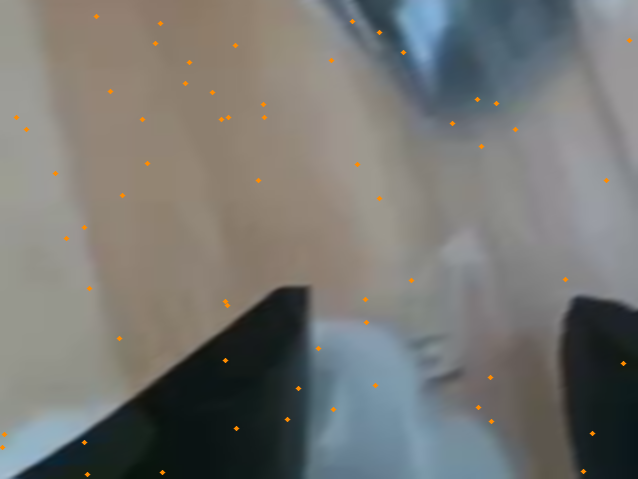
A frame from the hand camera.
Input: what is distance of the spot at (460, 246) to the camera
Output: about 127mm
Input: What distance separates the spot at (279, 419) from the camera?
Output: about 85mm
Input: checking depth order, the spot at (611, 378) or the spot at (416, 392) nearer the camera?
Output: the spot at (611, 378)
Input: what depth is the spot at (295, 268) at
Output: about 128mm
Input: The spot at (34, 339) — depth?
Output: about 129mm
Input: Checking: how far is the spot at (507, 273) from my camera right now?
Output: about 126mm
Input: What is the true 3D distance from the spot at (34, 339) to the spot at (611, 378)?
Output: about 80mm
